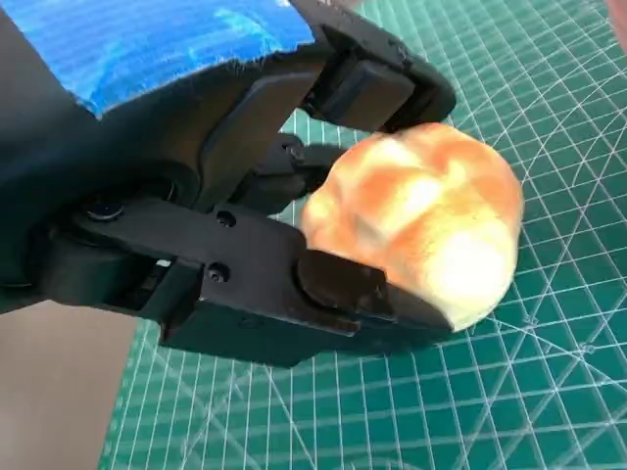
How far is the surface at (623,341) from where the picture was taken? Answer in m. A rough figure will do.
0.10 meters
